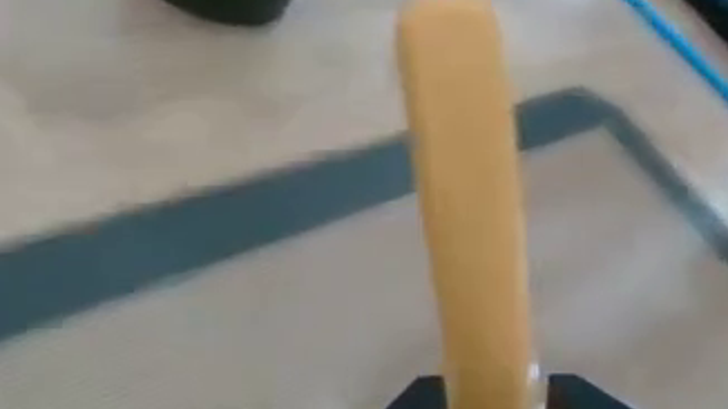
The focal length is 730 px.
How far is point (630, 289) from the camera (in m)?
0.291
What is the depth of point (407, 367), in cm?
21.4
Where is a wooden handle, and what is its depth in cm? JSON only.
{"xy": [452, 56], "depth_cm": 11.2}
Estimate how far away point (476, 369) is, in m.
0.112
